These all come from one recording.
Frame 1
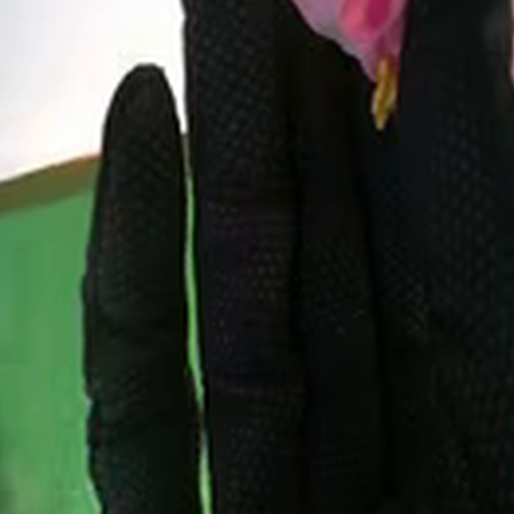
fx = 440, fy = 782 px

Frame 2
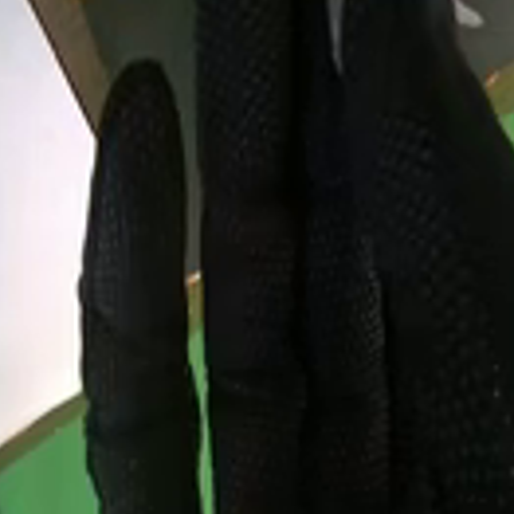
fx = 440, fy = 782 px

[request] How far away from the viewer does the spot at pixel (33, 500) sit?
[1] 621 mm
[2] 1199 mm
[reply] 2
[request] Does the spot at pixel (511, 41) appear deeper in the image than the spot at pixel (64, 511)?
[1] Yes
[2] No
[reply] 2
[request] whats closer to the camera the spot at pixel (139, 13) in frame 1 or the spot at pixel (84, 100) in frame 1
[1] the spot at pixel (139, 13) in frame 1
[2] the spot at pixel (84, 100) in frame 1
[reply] 1
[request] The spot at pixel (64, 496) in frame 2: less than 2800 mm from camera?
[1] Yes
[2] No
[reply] 1
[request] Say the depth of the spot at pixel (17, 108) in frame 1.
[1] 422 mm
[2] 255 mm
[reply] 2
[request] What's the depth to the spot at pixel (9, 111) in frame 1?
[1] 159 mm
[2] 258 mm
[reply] 2
